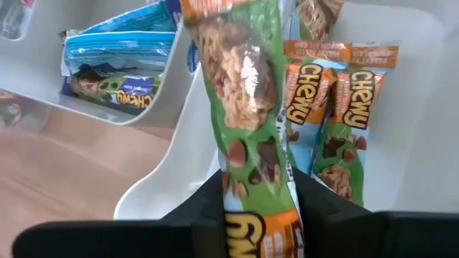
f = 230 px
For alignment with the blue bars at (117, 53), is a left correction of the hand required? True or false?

true

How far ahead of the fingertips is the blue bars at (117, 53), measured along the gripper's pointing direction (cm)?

10.9

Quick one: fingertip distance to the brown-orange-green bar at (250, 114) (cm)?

5.4

